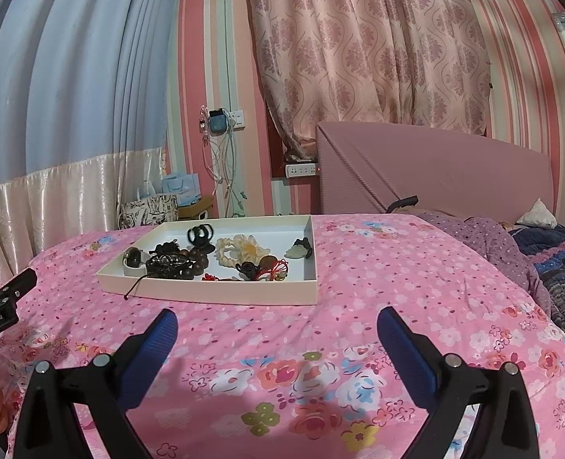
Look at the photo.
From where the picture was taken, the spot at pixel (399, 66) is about 91.9 cm away.
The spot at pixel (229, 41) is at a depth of 95.4 cm.
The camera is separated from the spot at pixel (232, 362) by 19.2 cm.
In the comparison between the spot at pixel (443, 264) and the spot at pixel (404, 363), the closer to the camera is the spot at pixel (404, 363).
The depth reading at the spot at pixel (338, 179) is 105.8 cm.
